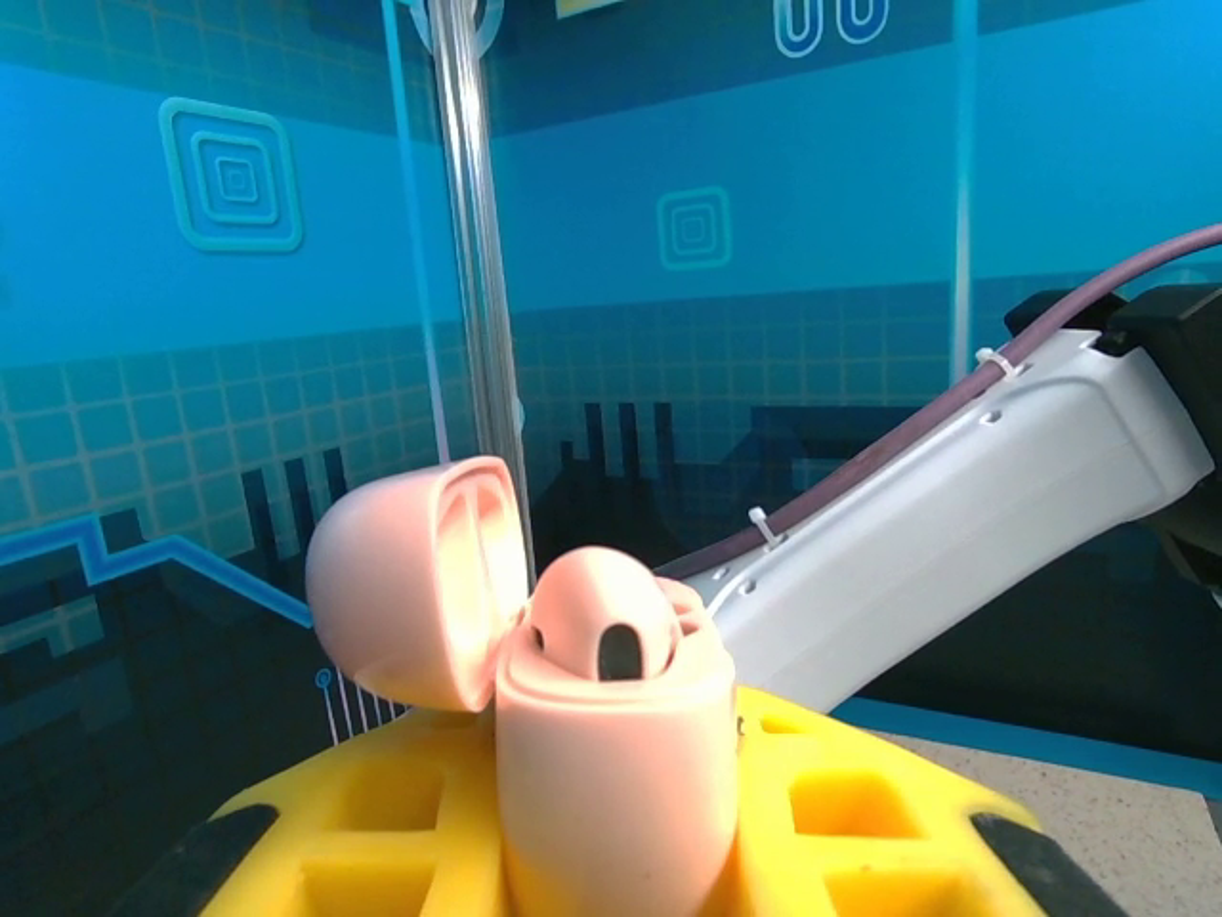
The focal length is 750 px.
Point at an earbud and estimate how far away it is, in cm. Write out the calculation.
Location: (604, 621)
Edge pixels: (531, 614), (674, 614)
Apparent span = 674 - 531 = 143 px
Real span ≈ 1.3 cm
Distance from the camera = focal length · real span / apparent span = 750 · 1.3 / 143 = 6.8 cm
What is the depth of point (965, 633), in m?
0.70
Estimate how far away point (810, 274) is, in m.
0.69
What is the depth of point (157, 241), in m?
0.56
